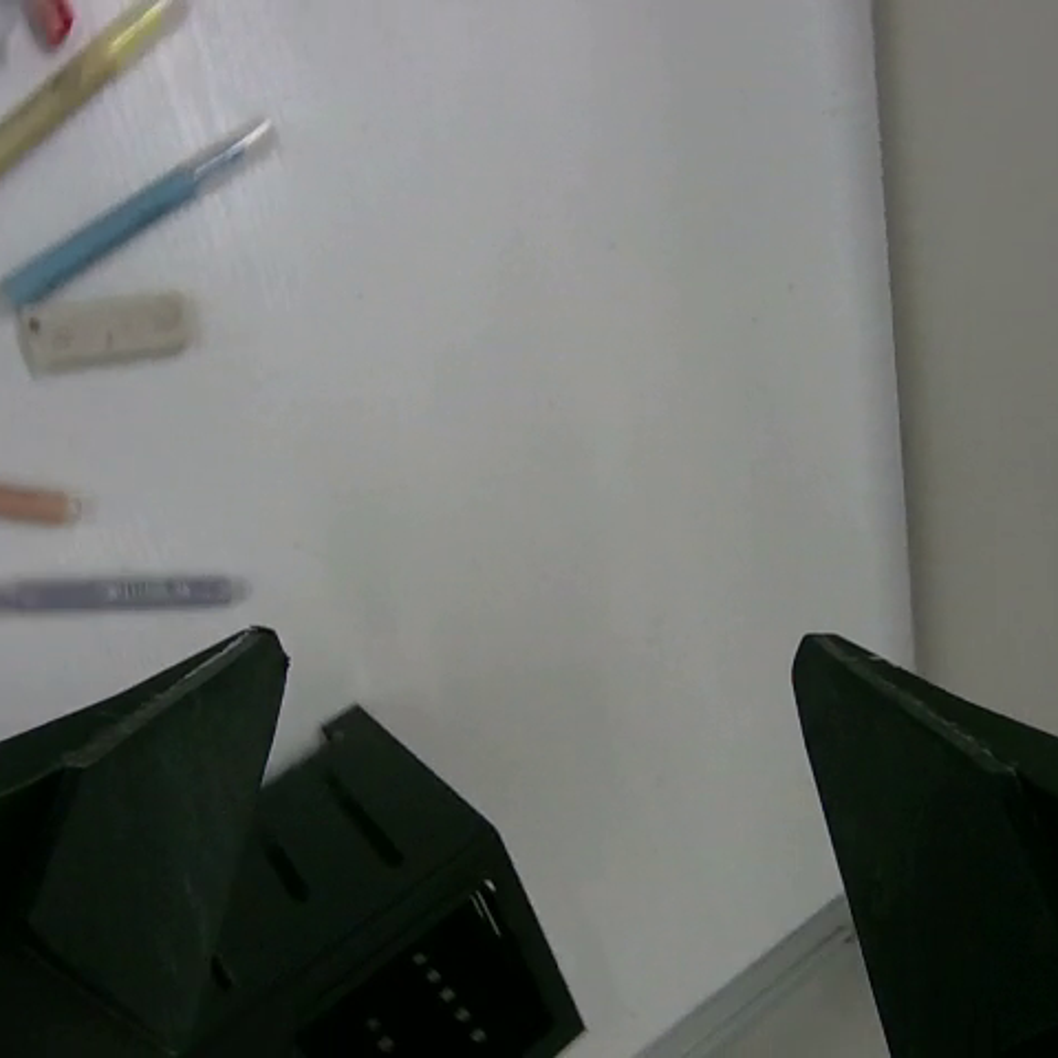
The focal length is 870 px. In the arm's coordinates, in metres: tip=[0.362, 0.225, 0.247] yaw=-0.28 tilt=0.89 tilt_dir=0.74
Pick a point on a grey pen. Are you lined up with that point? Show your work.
Grey pen: at (47, 594)
Spot straight below the gripper: (218, 514)
Gap right in the image: about -0.063 m
Gap up in the image: about -0.026 m
Image right, in the arm's axes = (cos(yaw), sin(yaw)) = (cos(-0.28), sin(-0.28)) = (0.961, -0.276)
Image up, in the arm's axes = (-sin(yaw), cos(yaw)) = (0.276, 0.961)
Move = gap right * image right + gap up * image up = -0.063 * (0.961, -0.276) + (-0.026) * (0.276, 0.961) = (-0.068, -0.008) m
New position = tip + move = (0.362, 0.225) + (-0.068, -0.008) = (0.294, 0.217) m
Distance to move = sqrt((-0.068)^2 + (-0.008)^2) = 0.068 m
Lined up (within 0.02 m)? 0.068 >= 0.02, so no
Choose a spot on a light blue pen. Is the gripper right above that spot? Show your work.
Light blue pen: at (179, 186)
Spot straight below the gripper: (218, 514)
Gap right in the image: about -0.010 m
Gap up in the image: about 0.125 m
Image right, in the arm's axes = (cos(yaw), sin(yaw)) = (cos(-0.28), sin(-0.28)) = (0.961, -0.276)
Image up, in the arm's axes = (-sin(yaw), cos(yaw)) = (0.276, 0.961)
Move = gap right * image right + gap up * image up = -0.010 * (0.961, -0.276) + 0.125 * (0.276, 0.961) = (0.025, 0.123) m
New position = tip + move = (0.362, 0.225) + (0.025, 0.123) = (0.387, 0.348) m
Distance to move = sqrt(0.025^2 + 0.123^2) = 0.126 m
Lined up (within 0.02 m)? 0.126 >= 0.02, so no
